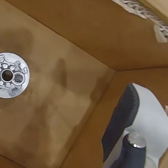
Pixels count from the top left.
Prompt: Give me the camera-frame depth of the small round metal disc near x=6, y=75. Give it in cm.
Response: Depth: 25.2 cm.

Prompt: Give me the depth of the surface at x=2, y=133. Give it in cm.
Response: Depth: 26.1 cm.

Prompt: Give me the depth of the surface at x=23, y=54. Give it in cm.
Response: Depth: 26.5 cm.

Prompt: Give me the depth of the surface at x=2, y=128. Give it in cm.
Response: Depth: 26.1 cm.

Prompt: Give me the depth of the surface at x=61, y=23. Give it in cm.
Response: Depth: 24.1 cm.

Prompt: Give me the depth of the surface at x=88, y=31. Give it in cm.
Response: Depth: 22.5 cm.

